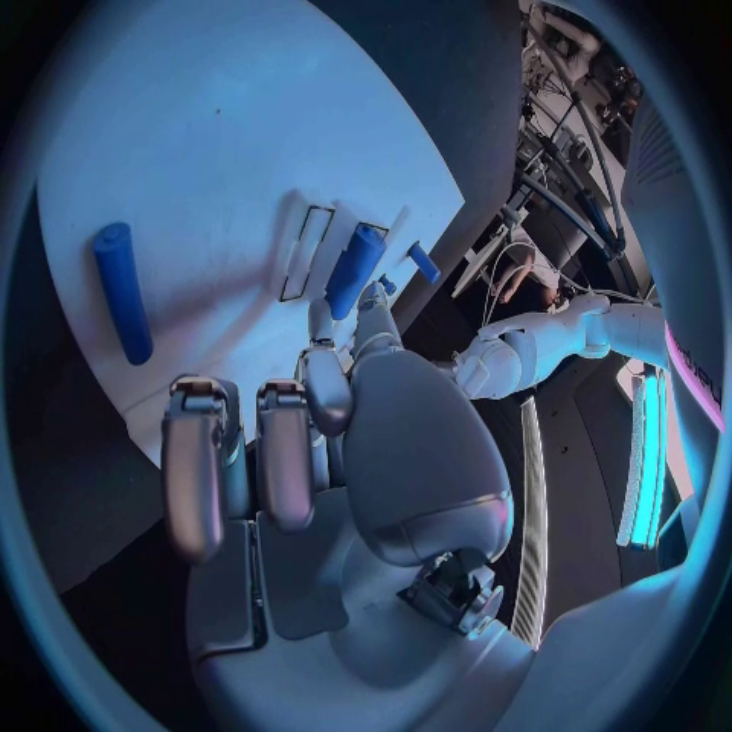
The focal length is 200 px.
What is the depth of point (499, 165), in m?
0.237
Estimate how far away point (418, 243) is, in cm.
23.1
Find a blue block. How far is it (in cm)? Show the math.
Location: (354, 273)
Edges: (337, 263), (367, 279)
Span in pixels = √((367 - 337)² + (279 - 263)²) = 34 px
Physical span ≈ 2.2 cm
Depth = focal length · physical span / span in pixels = 200 · 2.2 / 34 = 12.9 cm
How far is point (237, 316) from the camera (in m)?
0.116
